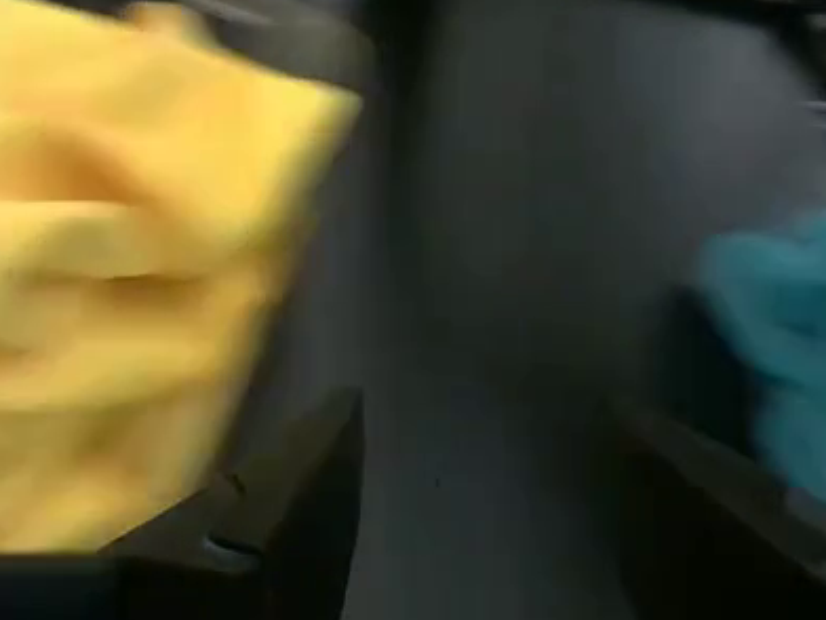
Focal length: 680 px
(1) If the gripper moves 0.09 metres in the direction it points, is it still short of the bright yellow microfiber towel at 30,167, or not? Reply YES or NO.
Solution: NO.
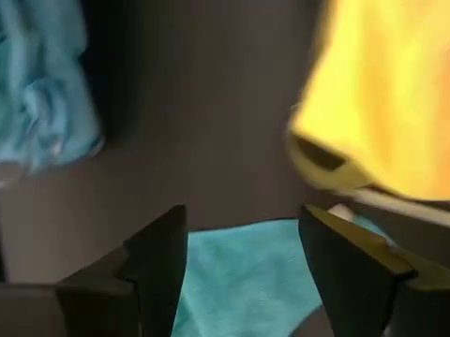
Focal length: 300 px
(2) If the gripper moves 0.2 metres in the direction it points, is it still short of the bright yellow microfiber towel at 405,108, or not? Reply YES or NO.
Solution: NO.
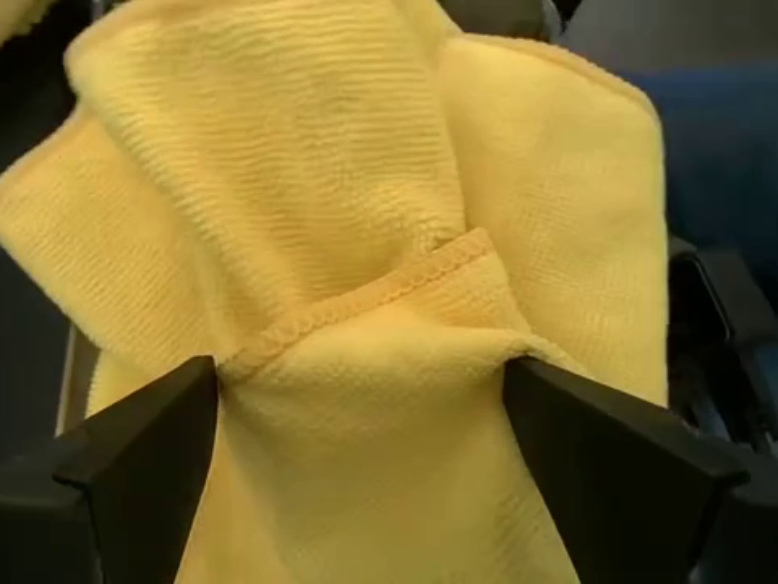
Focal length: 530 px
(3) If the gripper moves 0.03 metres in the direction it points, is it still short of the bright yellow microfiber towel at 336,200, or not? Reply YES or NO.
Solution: NO.
